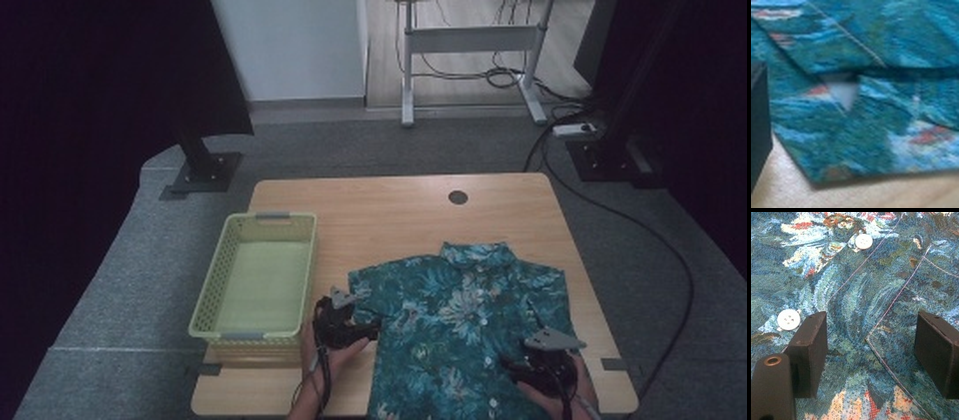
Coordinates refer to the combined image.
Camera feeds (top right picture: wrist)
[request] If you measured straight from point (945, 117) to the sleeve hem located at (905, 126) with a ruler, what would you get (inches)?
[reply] Roughly 0.5 inches
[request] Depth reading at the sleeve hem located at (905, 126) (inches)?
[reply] Roughly 4.8 inches
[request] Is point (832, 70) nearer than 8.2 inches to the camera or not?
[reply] Yes
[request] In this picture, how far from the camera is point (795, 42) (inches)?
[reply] Roughly 5.0 inches
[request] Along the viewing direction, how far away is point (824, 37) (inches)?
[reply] Roughly 5.1 inches
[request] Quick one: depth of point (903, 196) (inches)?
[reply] Roughly 4.6 inches
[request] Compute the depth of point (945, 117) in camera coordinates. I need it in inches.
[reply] Roughly 4.9 inches
